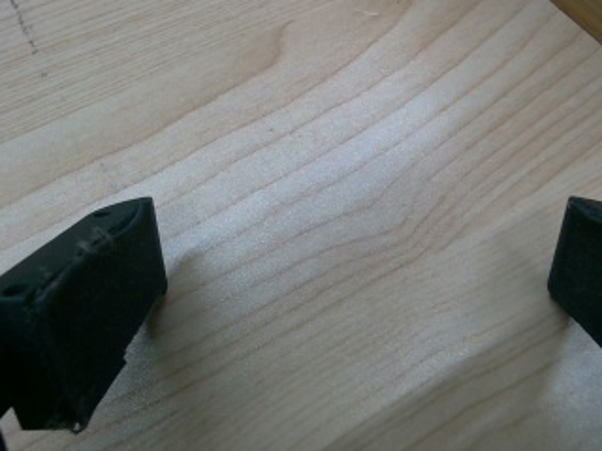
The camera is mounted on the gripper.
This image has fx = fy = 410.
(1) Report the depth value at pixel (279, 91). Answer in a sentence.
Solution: Measured from the camera, pixel (279, 91) is 4.6 in away.
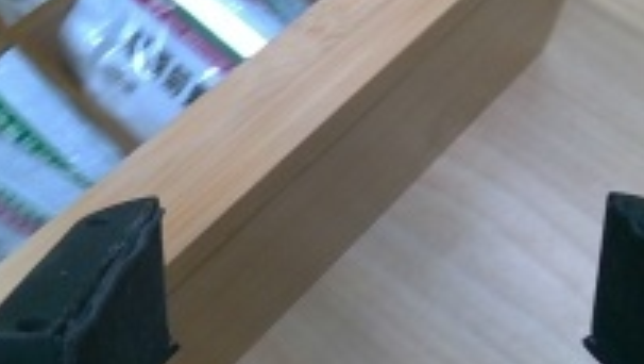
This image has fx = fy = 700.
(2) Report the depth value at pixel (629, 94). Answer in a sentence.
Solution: Measured from the camera, pixel (629, 94) is 9.9 in away.
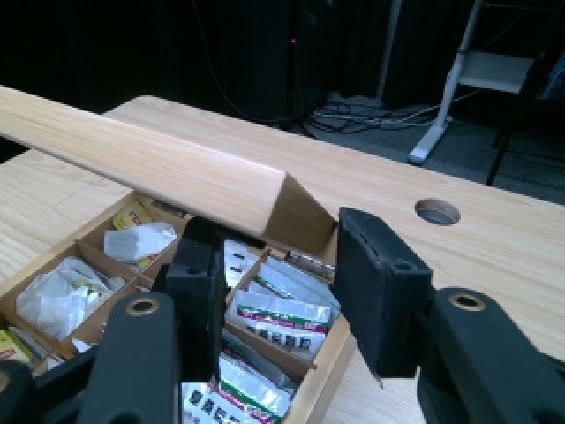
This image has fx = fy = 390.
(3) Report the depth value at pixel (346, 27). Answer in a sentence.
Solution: Measured from the camera, pixel (346, 27) is 89.6 in away.
